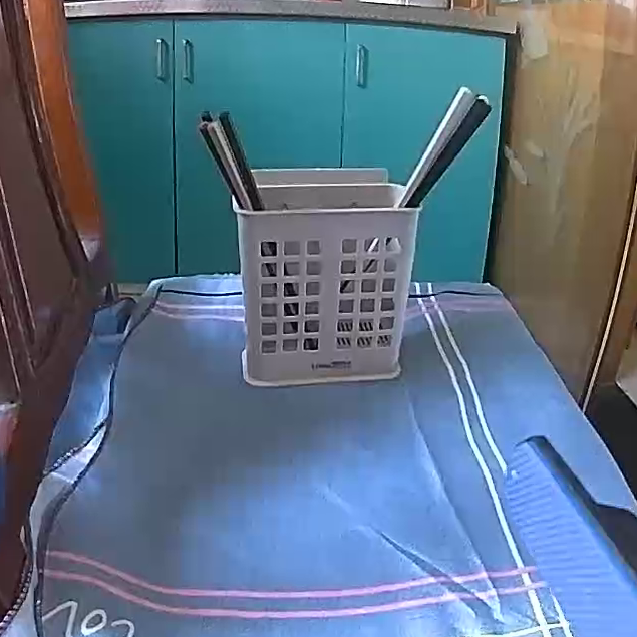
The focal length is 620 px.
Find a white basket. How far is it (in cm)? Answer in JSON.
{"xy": [325, 261], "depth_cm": 46.7}
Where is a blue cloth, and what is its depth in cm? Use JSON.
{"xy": [303, 564], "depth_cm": 32.5}
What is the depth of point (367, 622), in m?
0.28
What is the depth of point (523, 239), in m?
1.41
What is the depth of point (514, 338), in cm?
53.4
